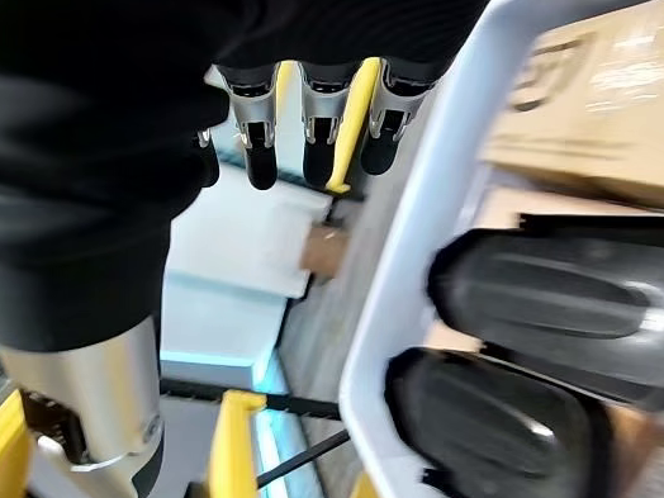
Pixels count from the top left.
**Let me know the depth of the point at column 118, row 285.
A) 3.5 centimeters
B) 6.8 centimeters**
B)

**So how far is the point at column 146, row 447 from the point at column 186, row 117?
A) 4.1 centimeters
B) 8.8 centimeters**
B)

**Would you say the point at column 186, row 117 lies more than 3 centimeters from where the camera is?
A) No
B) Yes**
B)

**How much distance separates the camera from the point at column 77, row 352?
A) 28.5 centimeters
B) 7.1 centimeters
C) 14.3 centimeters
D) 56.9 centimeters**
B)

